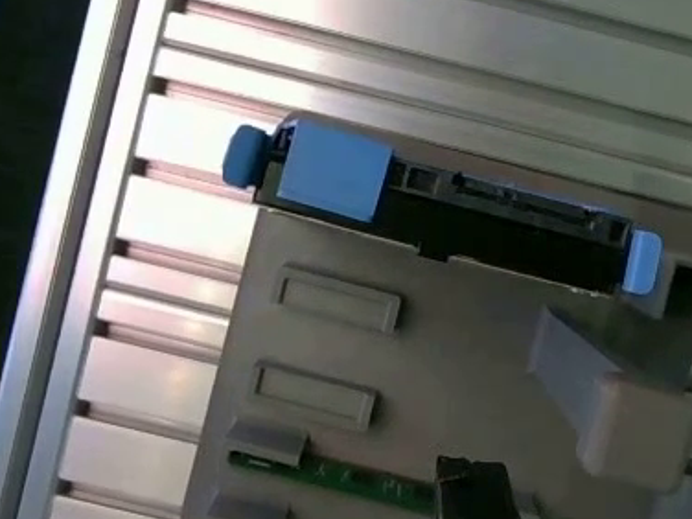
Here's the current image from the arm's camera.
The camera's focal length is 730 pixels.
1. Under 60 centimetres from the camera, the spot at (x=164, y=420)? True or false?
True
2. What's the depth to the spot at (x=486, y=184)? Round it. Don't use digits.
Nineteen centimetres
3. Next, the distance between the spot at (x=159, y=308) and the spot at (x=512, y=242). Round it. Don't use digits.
Twenty-two centimetres
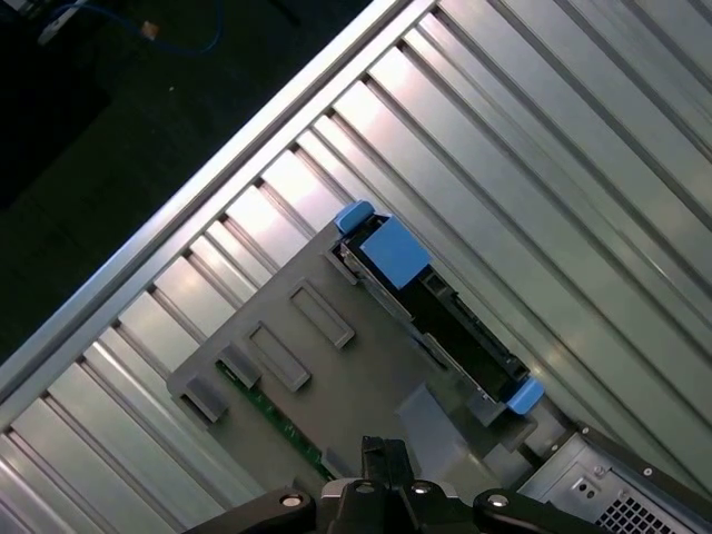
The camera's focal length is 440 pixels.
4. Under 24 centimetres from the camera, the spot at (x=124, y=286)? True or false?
False
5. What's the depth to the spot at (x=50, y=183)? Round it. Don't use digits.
One hundred fifteen centimetres
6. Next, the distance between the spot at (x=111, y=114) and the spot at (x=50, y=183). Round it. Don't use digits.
Twenty-four centimetres
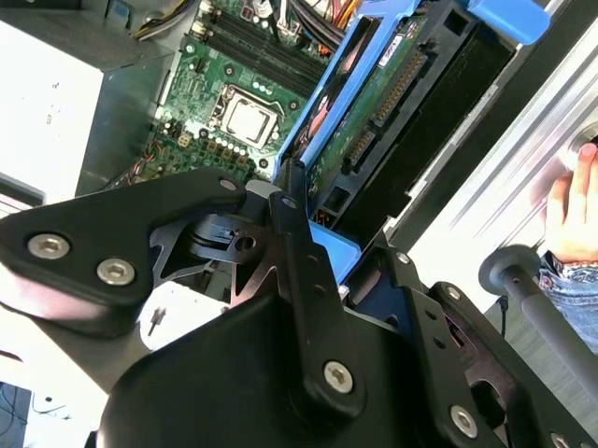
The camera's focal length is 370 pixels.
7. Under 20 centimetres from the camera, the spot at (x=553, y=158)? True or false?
False
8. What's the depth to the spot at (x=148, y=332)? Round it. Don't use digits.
Fifty-five centimetres
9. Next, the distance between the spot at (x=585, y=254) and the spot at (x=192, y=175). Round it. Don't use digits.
Fifty-one centimetres
